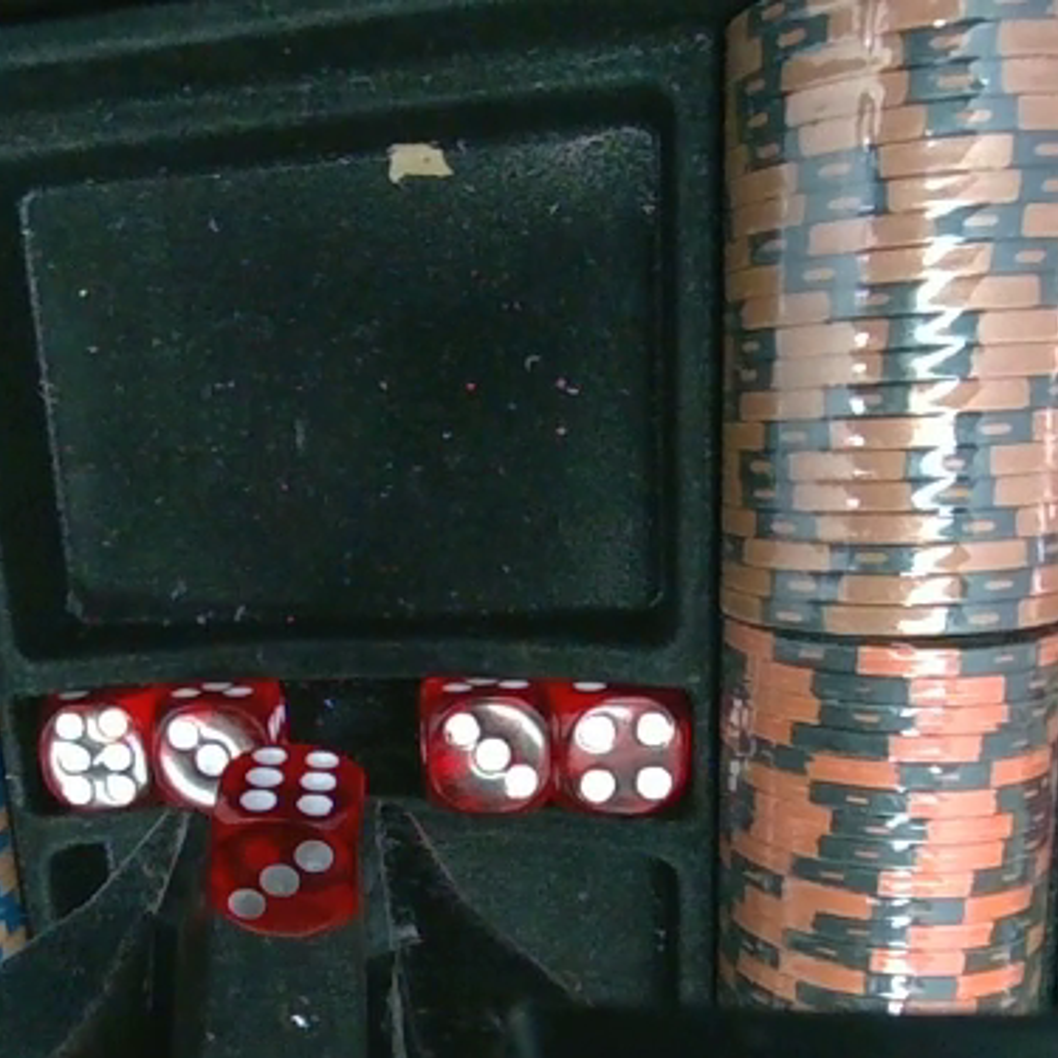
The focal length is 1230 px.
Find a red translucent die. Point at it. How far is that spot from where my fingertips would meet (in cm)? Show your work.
Where the fingertips would meet: pixel (284, 835), depth ~ 14.9 cm
Red translucent die: pixel (624, 763), depth ~ 16.4 cm
Ahead = object depth - fingertip depth = 16.4 - 14.9 = 1.5 cm
Right of the fingertips ~ 4.5 cm
Down from the fingertips ~ -0.8 cm
Straight-line distance = sqrt(ahead**2 + right**2 + down**2) = sqrt(1.5**2 + 4.5**2 + (-0.8)**2) = 4.8 cm
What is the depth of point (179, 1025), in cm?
10.7
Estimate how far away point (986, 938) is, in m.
0.142
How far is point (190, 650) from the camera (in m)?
0.181
